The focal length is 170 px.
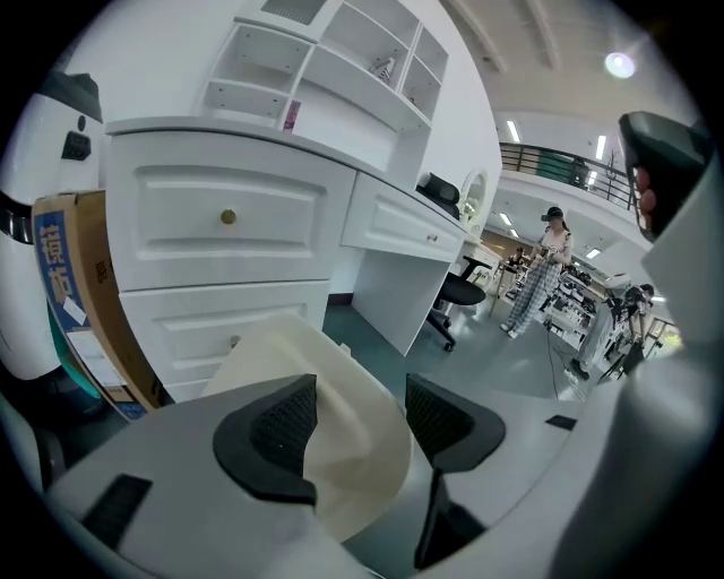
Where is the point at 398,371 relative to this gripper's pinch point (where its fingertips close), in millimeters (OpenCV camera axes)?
(183, 397, 748)

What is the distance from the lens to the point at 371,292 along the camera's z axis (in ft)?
3.85

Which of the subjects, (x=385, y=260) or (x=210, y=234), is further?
(x=385, y=260)

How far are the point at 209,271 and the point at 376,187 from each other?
1.109ft

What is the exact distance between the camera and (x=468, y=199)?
130.5cm

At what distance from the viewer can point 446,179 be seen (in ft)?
4.33

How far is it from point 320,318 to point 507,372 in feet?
4.66

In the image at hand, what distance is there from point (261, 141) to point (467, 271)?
4.780ft

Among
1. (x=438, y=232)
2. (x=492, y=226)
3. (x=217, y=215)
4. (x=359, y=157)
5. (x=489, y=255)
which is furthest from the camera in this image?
(x=492, y=226)

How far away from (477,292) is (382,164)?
3.425 ft

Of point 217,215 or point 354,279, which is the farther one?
point 354,279

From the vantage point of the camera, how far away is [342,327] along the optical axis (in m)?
1.11

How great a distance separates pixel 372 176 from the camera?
303 mm

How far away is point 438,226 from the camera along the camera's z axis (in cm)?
51.8

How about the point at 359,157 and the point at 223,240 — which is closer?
the point at 223,240

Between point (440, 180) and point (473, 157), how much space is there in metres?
0.79

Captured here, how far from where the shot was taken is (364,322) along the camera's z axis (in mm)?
1203

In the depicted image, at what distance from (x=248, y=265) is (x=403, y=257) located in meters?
0.83

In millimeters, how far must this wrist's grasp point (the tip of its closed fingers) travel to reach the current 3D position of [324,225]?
265

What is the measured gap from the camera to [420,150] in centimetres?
79.8

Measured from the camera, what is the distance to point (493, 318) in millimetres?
1884

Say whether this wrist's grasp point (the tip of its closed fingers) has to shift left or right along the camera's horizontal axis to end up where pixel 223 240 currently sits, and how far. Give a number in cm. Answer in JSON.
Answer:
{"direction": "left", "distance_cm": 21.7}

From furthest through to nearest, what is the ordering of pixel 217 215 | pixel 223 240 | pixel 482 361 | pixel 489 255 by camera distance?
pixel 489 255 > pixel 482 361 > pixel 223 240 > pixel 217 215

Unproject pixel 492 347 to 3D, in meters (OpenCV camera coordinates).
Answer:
(1.139, 0.525, 1.250)

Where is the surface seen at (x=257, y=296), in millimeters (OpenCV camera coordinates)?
(-194, 15, 282)

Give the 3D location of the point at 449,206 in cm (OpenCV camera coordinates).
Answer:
(75.0, -71.6, 130.9)

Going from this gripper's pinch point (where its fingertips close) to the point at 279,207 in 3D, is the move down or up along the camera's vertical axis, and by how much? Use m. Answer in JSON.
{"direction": "up", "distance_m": 0.180}
